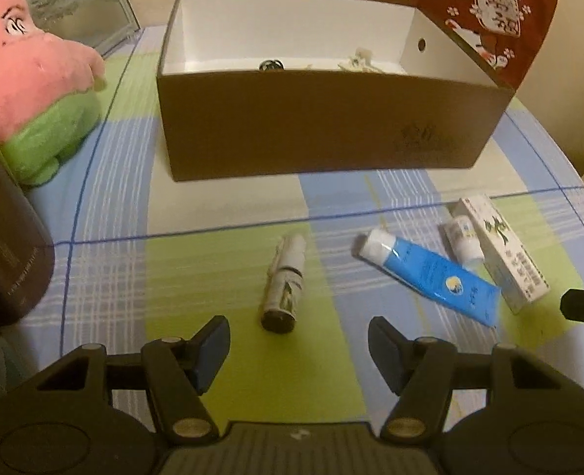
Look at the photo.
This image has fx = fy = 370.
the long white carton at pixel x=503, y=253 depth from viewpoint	30 centimeters
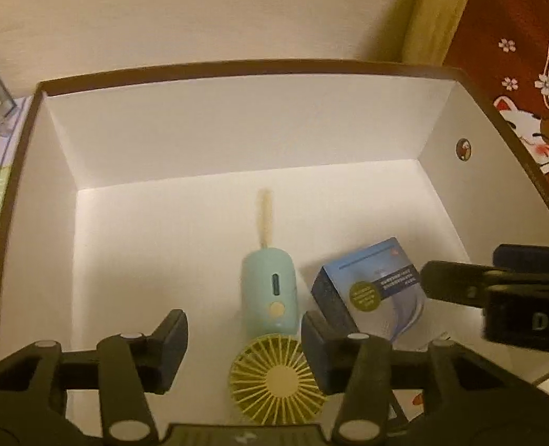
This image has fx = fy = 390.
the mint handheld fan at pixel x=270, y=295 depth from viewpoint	25 centimeters
